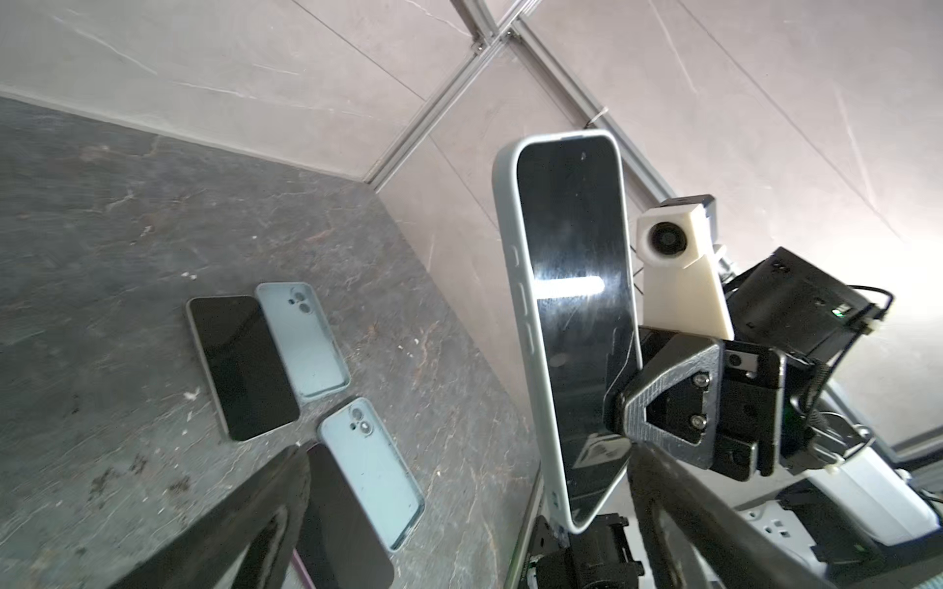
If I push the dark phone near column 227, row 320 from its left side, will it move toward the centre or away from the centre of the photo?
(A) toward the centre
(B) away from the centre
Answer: (A)
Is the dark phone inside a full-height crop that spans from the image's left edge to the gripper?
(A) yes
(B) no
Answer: (A)
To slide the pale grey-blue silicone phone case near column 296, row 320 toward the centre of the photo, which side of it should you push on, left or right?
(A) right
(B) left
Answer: (B)
